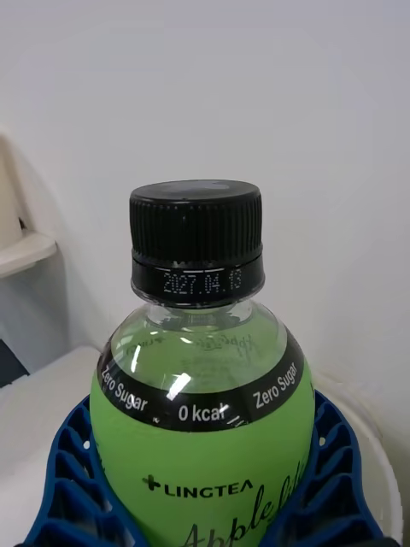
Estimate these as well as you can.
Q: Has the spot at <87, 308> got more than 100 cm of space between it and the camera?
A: nope
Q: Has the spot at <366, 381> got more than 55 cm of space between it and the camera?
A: nope
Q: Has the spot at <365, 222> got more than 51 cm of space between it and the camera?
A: nope
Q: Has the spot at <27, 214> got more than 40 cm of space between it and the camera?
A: yep
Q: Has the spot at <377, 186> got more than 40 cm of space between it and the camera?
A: nope
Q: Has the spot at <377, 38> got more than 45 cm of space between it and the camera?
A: nope
